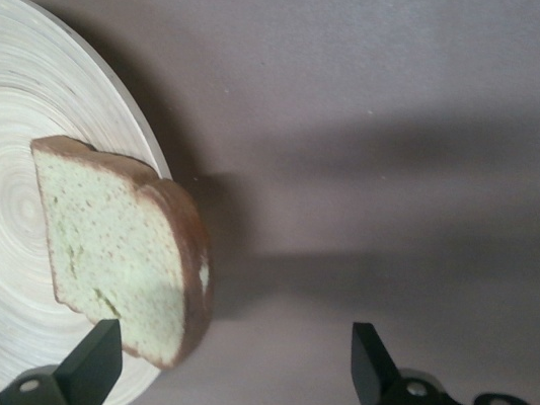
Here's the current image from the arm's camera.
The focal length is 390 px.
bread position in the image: (122, 259)
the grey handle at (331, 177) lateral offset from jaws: can't see any grey handle
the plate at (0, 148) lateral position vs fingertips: left 18.3 centimetres
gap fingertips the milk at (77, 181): milk not found
